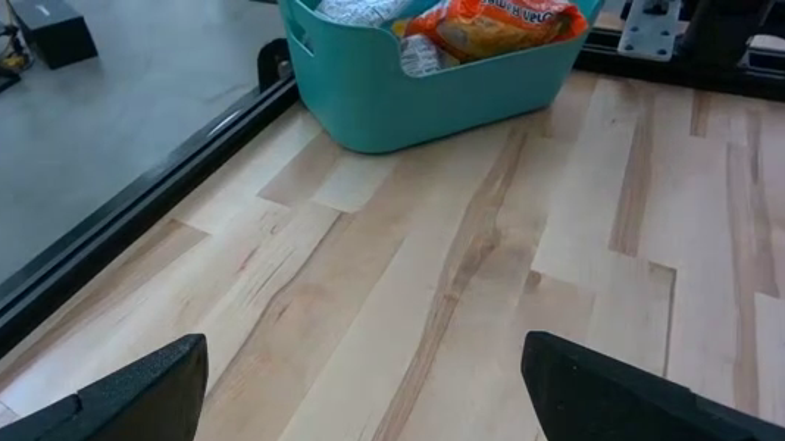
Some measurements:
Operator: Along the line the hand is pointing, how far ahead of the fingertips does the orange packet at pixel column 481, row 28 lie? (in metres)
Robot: 0.325 m more.
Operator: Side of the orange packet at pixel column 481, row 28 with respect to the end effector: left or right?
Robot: Going by the photo, right.
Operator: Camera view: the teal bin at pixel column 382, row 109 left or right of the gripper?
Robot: Pretty sure it's right.
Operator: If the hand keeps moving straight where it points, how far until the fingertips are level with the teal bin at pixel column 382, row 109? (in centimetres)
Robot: The teal bin at pixel column 382, row 109: 30.6 cm.
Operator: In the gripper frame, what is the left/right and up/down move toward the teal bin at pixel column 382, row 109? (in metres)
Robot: The gripper should go 0.037 m to the right and 0.046 m up.
